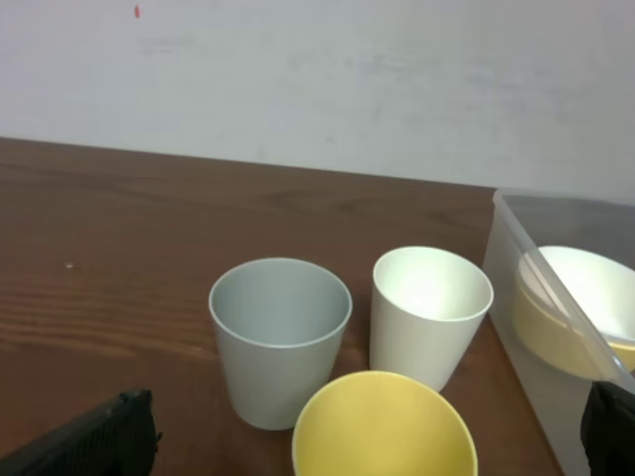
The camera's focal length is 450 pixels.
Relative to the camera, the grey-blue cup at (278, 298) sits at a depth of 11.3 in.
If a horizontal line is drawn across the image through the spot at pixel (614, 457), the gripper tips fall above it.
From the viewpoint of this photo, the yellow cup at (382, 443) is 8.9 in away.
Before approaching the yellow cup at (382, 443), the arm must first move 0.5 in to the right and 4.5 in down.
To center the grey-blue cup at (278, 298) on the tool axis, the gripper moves 2.1 in to the left and 3.2 in down.
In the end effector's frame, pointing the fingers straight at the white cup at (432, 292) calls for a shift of 2.0 in to the right and 3.8 in down.
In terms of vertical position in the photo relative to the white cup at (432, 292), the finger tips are further down.
